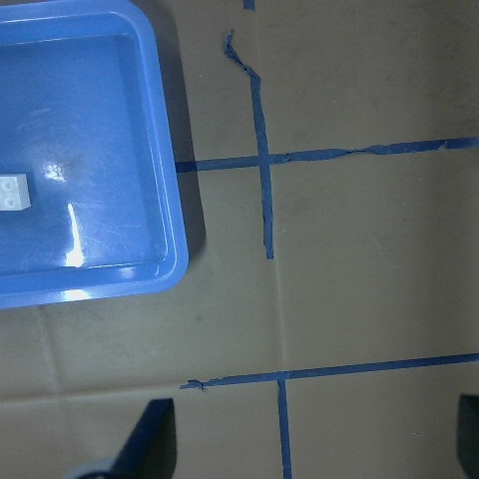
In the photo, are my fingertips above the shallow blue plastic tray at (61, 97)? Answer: No.
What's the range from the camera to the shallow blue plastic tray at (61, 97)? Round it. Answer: 43 cm.
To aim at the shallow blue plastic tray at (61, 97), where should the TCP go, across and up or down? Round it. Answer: Slide 22 cm to the left and 16 cm up.
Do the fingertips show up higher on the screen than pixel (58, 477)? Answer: Yes.
